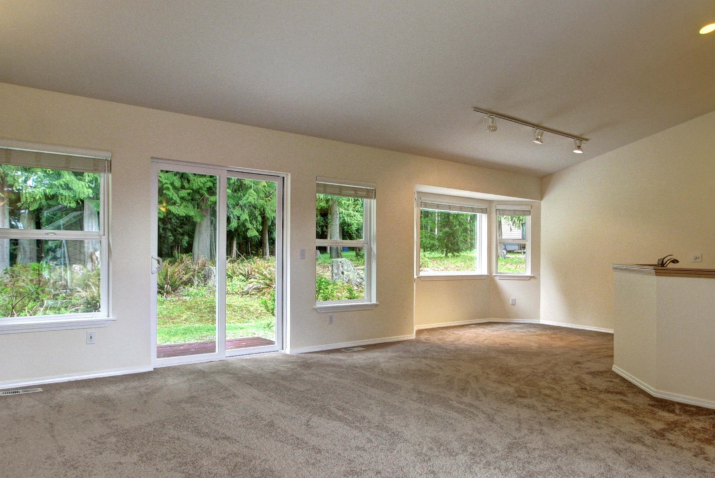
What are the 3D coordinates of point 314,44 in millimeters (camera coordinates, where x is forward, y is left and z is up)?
(3760, 323, 1485)

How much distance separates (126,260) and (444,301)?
194 inches

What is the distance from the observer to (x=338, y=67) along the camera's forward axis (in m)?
4.12

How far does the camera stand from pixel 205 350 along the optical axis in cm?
502

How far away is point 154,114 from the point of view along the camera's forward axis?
4689 millimetres

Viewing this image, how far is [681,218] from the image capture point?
20.5 ft

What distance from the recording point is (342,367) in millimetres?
4735

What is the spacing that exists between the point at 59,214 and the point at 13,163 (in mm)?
521

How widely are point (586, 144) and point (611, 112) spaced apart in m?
1.18

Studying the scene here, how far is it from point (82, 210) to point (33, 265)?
0.61m

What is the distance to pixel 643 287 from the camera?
393 cm

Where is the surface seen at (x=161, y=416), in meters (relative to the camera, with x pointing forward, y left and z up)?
(3.25, 1.36, -1.24)

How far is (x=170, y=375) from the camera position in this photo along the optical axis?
4.41 m

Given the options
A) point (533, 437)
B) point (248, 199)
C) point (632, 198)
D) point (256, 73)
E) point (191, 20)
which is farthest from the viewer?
point (632, 198)

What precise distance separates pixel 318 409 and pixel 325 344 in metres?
2.30

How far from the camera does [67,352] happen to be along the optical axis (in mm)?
4183

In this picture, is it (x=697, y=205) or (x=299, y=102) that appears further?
(x=697, y=205)

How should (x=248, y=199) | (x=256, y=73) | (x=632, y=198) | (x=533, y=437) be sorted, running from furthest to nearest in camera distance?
(x=632, y=198) → (x=248, y=199) → (x=256, y=73) → (x=533, y=437)

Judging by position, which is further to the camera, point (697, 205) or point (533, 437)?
point (697, 205)

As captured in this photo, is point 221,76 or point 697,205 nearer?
point 221,76

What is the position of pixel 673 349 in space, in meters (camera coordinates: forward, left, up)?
(3.58, -2.46, -0.86)

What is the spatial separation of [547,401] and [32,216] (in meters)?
4.54

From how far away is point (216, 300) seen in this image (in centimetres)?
509
